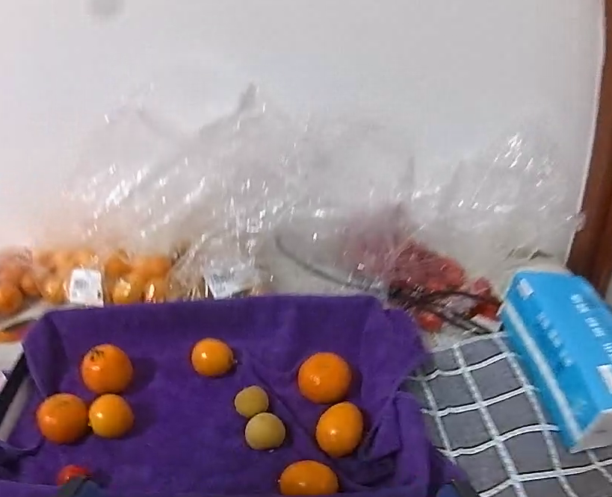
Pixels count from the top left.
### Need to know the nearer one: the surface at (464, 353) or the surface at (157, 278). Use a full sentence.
Out of the surface at (464, 353) and the surface at (157, 278), closest to the camera is the surface at (464, 353).

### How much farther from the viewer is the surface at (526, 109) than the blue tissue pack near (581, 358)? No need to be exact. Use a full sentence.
The distance from the camera to the surface at (526, 109) exceeds that to the blue tissue pack near (581, 358) by 217mm.

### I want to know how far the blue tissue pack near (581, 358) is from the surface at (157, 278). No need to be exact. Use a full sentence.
The Euclidean distance from the blue tissue pack near (581, 358) to the surface at (157, 278) measures 404mm.

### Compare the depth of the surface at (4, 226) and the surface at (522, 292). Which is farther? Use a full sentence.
Comparing the surface at (522, 292) and the surface at (4, 226), the more distant object is the surface at (4, 226).

